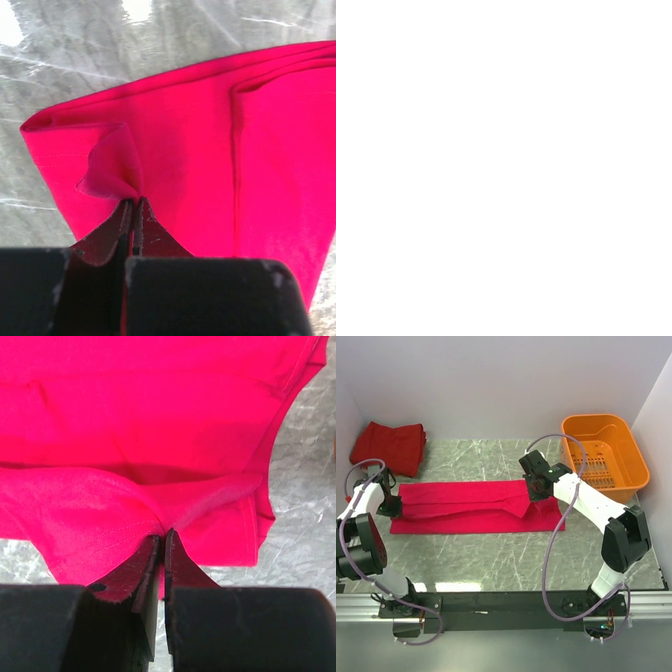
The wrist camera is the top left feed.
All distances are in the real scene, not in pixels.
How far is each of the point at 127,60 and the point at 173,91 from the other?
34mm

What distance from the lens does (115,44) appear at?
151 mm

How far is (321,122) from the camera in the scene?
20.5cm

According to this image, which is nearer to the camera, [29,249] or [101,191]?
[29,249]

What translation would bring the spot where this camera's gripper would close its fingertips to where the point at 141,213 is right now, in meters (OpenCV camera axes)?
(0.005, 0.000, -0.034)

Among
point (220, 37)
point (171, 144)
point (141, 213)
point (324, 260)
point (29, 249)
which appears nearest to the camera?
point (29, 249)

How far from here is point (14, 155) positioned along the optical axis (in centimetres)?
17.3

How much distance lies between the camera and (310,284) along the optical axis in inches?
13.11

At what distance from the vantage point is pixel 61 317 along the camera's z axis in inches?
1.36

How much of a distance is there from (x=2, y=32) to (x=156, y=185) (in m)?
0.134

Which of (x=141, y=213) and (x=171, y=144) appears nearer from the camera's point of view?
(x=141, y=213)

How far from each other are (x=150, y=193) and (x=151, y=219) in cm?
10.4

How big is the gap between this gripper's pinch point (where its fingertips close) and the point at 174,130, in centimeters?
6.2

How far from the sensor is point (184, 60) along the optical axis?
165 mm

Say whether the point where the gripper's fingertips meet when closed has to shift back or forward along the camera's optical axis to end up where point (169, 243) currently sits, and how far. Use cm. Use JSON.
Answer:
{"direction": "back", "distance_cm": 6.4}

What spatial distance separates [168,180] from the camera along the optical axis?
0.208m

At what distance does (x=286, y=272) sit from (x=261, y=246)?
257 millimetres

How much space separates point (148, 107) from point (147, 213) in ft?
0.270

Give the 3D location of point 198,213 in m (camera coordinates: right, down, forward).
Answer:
(0.025, 0.038, 0.232)

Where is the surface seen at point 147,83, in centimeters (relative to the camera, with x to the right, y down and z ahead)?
(-1.2, -5.1, 16.7)

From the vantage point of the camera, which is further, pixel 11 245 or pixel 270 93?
pixel 11 245

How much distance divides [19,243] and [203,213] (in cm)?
15.4

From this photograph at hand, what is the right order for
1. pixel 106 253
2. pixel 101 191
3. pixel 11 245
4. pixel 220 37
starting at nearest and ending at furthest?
pixel 106 253 → pixel 101 191 → pixel 220 37 → pixel 11 245

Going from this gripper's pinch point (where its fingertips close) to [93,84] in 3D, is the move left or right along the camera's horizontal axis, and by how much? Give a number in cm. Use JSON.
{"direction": "left", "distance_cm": 2.7}

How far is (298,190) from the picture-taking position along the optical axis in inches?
9.46

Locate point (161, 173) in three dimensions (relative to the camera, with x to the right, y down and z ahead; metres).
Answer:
(-0.005, 0.004, 0.203)

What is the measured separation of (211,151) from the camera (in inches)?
7.95
